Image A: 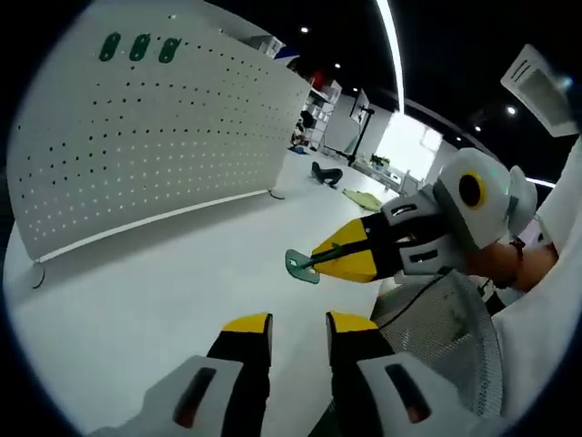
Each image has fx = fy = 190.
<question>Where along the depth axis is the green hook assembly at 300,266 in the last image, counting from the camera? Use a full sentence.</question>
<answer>Measured from the camera, the green hook assembly at 300,266 in the last image is 14.9 cm away.</answer>
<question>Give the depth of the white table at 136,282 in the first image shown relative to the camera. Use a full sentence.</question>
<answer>The white table at 136,282 in the first image shown sits 19.5 cm from the camera.</answer>
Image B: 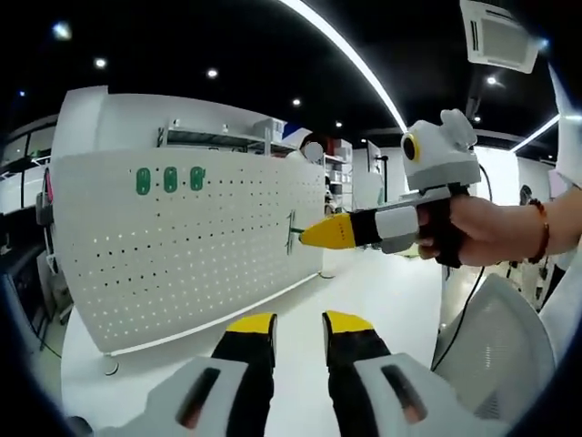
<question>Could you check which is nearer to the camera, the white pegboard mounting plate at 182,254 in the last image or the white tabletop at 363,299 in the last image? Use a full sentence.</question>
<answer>Out of the white pegboard mounting plate at 182,254 in the last image and the white tabletop at 363,299 in the last image, closest to the camera is the white pegboard mounting plate.</answer>
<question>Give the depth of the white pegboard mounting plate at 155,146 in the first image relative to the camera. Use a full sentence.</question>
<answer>From where the picture was taken, the white pegboard mounting plate at 155,146 in the first image is about 23.9 cm away.</answer>
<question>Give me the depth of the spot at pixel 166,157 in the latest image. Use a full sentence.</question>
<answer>The distance between the lens and the spot at pixel 166,157 in the latest image is 26.4 cm.</answer>
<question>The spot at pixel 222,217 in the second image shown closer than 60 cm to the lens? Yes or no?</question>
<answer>Yes.</answer>
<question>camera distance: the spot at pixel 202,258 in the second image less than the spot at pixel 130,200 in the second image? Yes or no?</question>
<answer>No.</answer>
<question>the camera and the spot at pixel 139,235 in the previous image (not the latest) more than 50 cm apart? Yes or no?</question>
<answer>No.</answer>
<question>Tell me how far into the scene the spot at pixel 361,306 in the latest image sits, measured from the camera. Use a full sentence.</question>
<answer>The estimated depth of the spot at pixel 361,306 in the latest image from the camera is 44.6 cm.</answer>
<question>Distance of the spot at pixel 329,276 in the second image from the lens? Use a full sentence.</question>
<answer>The camera sees the spot at pixel 329,276 in the second image at a depth of 63.5 cm.</answer>
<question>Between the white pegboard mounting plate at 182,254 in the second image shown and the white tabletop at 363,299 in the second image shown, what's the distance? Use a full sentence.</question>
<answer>distance from the white pegboard mounting plate at 182,254 in the second image shown to the white tabletop at 363,299 in the second image shown is roughly 45.3 cm</answer>
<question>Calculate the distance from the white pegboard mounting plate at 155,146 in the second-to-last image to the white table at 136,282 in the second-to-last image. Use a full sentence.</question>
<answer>Going straight from the white pegboard mounting plate at 155,146 in the second-to-last image to the white table at 136,282 in the second-to-last image covers 21.8 cm.</answer>
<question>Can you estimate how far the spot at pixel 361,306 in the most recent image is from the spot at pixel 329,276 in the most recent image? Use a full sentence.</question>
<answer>Measured point to point, the spot at pixel 329,276 in the most recent image and the spot at pixel 361,306 in the most recent image are 20.0 cm apart.</answer>
